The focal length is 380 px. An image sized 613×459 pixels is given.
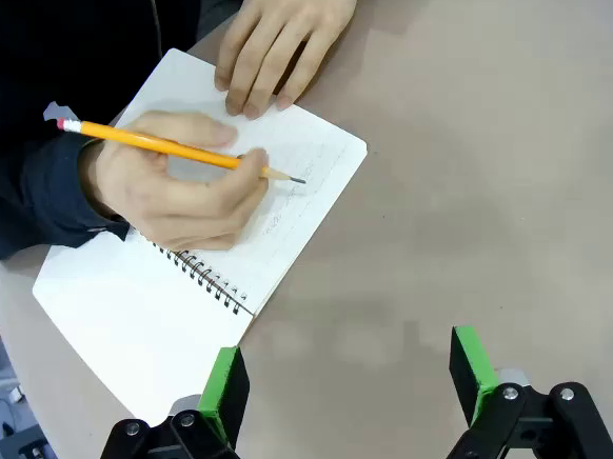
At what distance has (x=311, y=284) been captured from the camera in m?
0.252

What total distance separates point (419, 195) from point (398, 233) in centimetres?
2.9

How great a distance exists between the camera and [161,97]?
300mm

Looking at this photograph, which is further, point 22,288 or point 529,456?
point 22,288

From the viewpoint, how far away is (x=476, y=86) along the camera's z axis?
24.3 centimetres

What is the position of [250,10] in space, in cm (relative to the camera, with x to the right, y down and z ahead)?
(-4.0, -15.5, 23.7)

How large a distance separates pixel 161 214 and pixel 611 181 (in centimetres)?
30.8

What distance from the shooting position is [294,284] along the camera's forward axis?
254 millimetres

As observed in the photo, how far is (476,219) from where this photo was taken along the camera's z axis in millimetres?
233

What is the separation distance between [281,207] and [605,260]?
0.233 metres

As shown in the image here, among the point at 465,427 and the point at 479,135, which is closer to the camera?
the point at 465,427

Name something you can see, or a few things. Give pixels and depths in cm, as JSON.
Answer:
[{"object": "yellow pencil", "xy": [164, 146], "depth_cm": 21.1}, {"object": "spiral-bound white notebook", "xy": [133, 321], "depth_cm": 27.7}, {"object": "paper", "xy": [303, 200], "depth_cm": 25.9}]

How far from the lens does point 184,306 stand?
26.8 centimetres

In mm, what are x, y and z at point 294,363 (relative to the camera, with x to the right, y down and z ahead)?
(-8, 91, 247)

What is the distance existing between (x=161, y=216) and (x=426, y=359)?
7.43 inches

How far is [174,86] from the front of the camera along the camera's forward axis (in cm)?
29.8

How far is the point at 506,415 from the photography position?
3.11 inches

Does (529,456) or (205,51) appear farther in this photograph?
(205,51)
